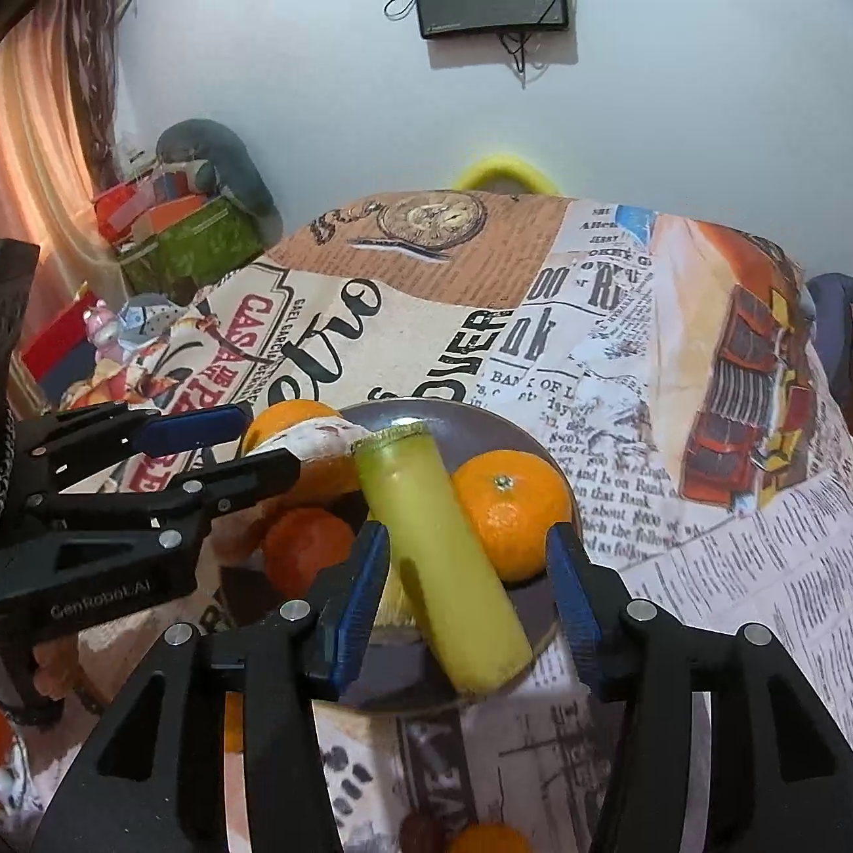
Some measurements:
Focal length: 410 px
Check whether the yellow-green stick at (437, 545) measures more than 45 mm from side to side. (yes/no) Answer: no
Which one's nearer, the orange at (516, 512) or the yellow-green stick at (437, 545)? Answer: the yellow-green stick
